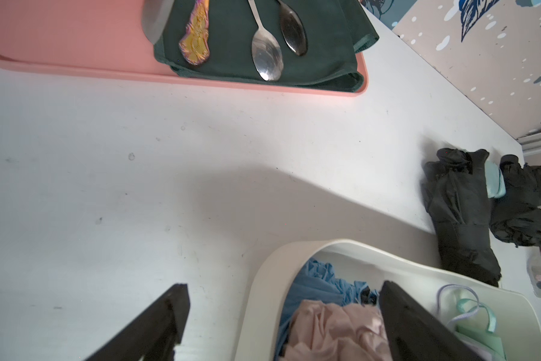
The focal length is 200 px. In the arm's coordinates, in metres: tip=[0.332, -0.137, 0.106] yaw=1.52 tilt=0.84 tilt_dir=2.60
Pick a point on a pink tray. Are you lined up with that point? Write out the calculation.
Pink tray: pixel (81, 38)
Where the gripper would land if lowered straight down: (235, 263)
Error right in the image ≈ -0.129 m
Error up in the image ≈ 0.162 m
Image right, in the arm's axes = (cos(yaw), sin(yaw)) = (cos(1.52), sin(1.52)) = (0.051, 0.999)
Image up, in the arm's axes = (-sin(yaw), cos(yaw)) = (-0.999, 0.051)
Move = error right × image right + error up × image up = -0.129 × (0.051, 0.999) + 0.162 × (-0.999, 0.051) = (-0.168, -0.121) m
Target = tip + move = (0.332, -0.137) + (-0.168, -0.121) = (0.164, -0.258) m
Distance to move = √((-0.168)² + (-0.121)²) = 0.207 m
Lined up (within 0.02 m)? 0.207 ≥ 0.02, so no
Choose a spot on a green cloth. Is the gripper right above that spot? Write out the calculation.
Green cloth: pixel (341, 33)
Where the gripper would land if lowered straight down: (235, 263)
Error right in the image ≈ 0.122 m
Error up in the image ≈ 0.267 m
Image right, in the arm's axes = (cos(yaw), sin(yaw)) = (cos(1.52), sin(1.52)) = (0.051, 0.999)
Image up, in the arm's axes = (-sin(yaw), cos(yaw)) = (-0.999, 0.051)
Move = error right × image right + error up × image up = 0.122 × (0.051, 0.999) + 0.267 × (-0.999, 0.051) = (-0.261, 0.135) m
Target = tip + move = (0.332, -0.137) + (-0.261, 0.135) = (0.071, -0.002) m
Distance to move = √((-0.261)² + 0.135²) = 0.294 m
Lined up (within 0.02 m)? 0.294 ≥ 0.02, so no
